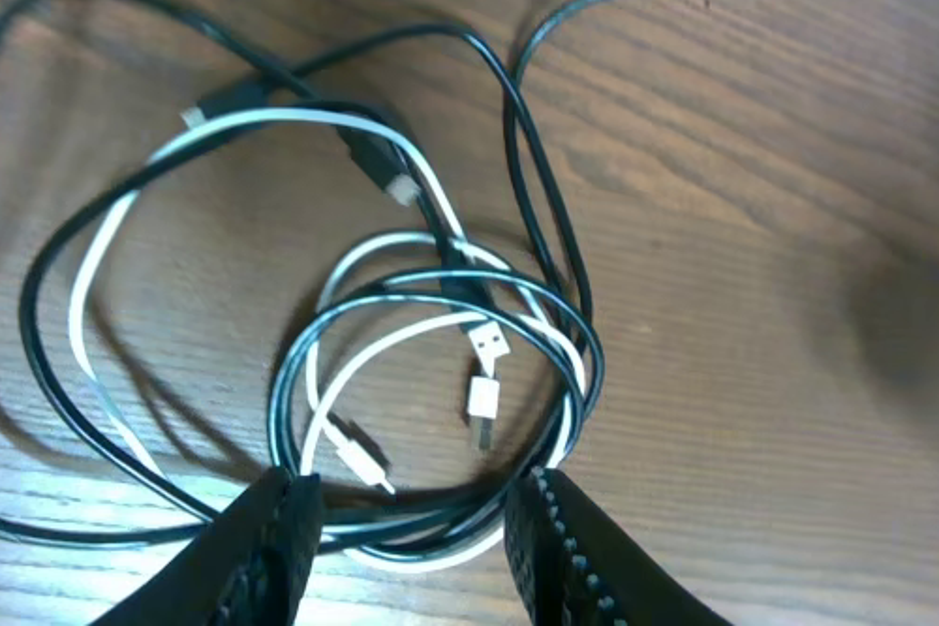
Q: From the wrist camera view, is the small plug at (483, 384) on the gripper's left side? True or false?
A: False
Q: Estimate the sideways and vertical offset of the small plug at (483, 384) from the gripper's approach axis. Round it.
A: Right by 3 cm; down by 6 cm
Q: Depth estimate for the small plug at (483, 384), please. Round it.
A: About 23 cm
